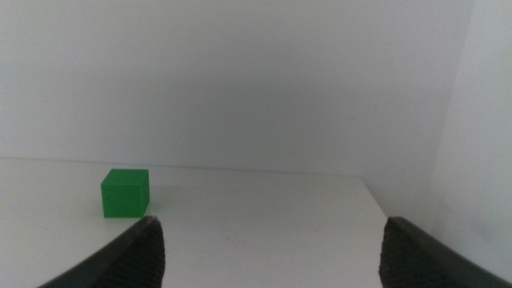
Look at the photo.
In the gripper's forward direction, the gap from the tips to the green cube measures 333 mm.
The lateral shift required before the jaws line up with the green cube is 182 mm to the left.
